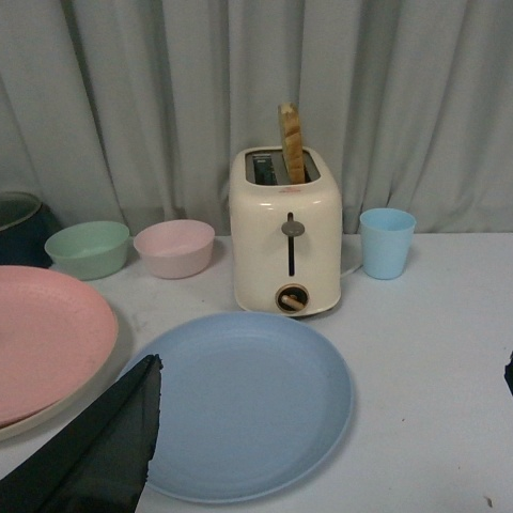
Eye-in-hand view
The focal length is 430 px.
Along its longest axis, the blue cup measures 0.105m.
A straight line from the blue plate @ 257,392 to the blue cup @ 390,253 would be 0.278m long.
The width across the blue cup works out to 0.066m.
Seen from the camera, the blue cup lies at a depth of 0.590m.
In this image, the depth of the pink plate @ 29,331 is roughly 0.520m.
